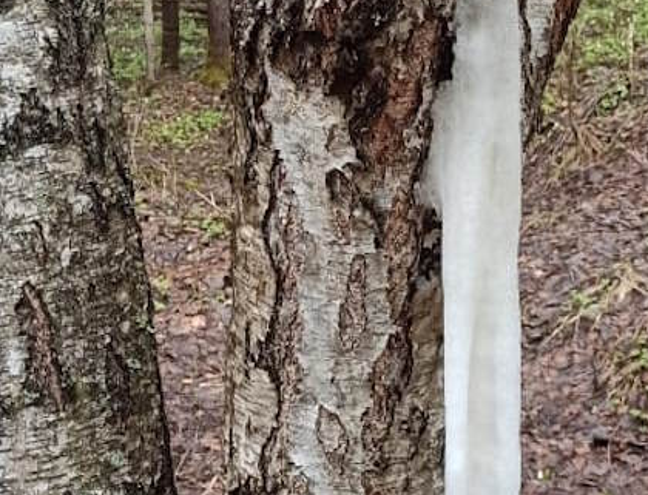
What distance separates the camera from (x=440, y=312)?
1400 millimetres

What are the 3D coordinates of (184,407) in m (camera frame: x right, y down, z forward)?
(-0.74, 0.86, 5.57)

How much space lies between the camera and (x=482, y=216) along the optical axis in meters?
1.31

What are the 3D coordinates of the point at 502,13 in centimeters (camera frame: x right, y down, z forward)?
(22, -28, 126)

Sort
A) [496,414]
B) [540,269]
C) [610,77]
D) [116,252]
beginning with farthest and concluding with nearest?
[610,77] → [540,269] → [116,252] → [496,414]

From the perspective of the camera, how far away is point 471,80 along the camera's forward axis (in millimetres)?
1291

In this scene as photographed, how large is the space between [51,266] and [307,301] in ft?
1.61

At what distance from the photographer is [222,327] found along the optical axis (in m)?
6.36

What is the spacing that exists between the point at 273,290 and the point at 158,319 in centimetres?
522

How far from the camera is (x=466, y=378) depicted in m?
1.36

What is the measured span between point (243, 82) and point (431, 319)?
1.31 ft

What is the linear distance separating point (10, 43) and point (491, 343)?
84 centimetres

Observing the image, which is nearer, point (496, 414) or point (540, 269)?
point (496, 414)

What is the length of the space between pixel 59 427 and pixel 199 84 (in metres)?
9.61

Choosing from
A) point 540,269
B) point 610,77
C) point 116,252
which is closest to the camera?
point 116,252

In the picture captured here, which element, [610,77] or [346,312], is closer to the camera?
[346,312]

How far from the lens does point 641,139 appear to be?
25.6 feet

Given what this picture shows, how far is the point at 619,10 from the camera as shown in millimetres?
9059

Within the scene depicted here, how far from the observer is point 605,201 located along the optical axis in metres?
7.20

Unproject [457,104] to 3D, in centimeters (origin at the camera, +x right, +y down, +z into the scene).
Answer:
(17, -18, 130)

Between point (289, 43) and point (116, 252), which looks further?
point (116, 252)

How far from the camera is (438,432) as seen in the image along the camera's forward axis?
146 centimetres

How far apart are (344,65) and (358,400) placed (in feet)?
1.49
